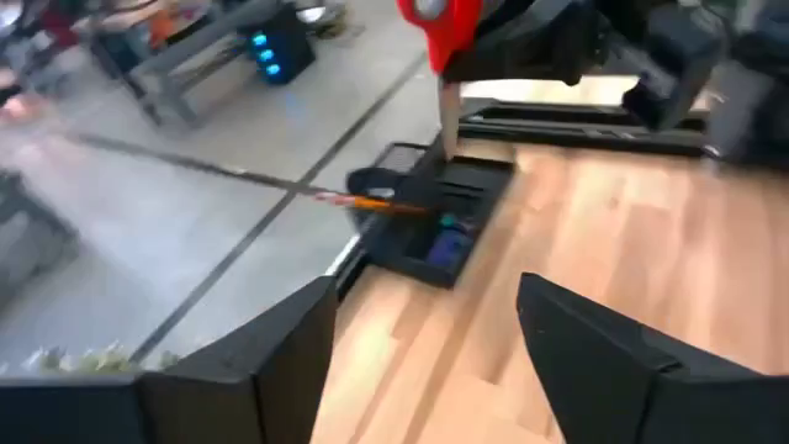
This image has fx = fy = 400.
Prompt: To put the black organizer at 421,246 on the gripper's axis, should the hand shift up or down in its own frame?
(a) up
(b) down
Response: b

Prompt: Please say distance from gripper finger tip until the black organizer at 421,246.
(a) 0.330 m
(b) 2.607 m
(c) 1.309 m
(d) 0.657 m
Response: a

